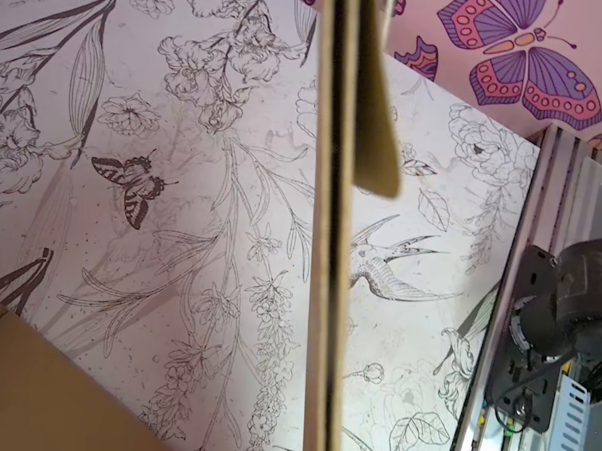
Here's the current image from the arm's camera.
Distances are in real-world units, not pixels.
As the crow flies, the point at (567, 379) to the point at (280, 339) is 12.7 in.
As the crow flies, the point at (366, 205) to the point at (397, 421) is 9.0 in.
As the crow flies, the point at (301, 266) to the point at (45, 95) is 12.9 in.
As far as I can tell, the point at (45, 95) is 19.4 in from the camera.
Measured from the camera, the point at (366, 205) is 19.9 in away.
